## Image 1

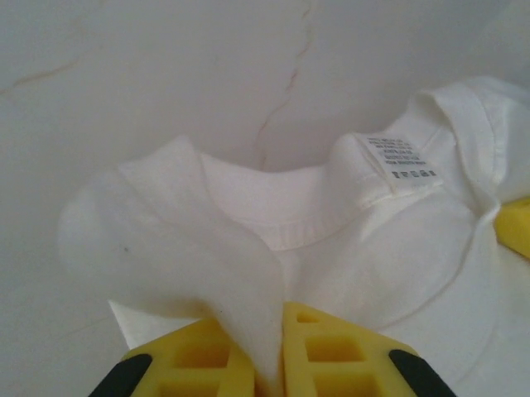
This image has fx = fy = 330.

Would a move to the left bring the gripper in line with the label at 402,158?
no
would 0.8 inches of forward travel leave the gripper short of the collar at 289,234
yes
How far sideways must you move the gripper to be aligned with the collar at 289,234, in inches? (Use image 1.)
In the left-right direction, the collar at 289,234 is displaced from the claw by 0.3 inches right.
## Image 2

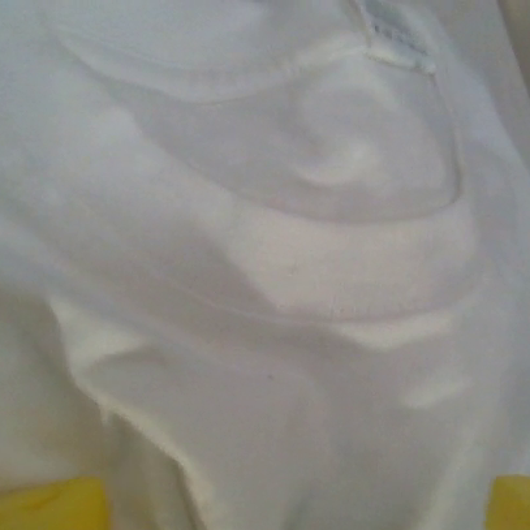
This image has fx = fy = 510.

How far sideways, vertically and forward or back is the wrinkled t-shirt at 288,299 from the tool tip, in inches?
Seen from the gripper's frame, the fingertips reach the wrinkled t-shirt at 288,299 by moving 0.1 inches left, 0.2 inches up and 3.0 inches forward.
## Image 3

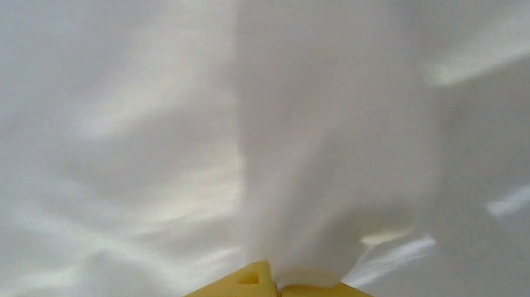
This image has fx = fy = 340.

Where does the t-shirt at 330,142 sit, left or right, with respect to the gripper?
Measured against the claw, the t-shirt at 330,142 lies right.
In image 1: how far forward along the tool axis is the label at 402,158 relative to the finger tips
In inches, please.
Counting only the direction the gripper points, the label at 402,158 is ahead of the jaw tips by 2.0 inches.
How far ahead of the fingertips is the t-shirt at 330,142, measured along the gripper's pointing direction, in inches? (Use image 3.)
Ignoring sideways offset, the t-shirt at 330,142 is ahead of the fingertips along the gripper's axis by 1.7 inches.
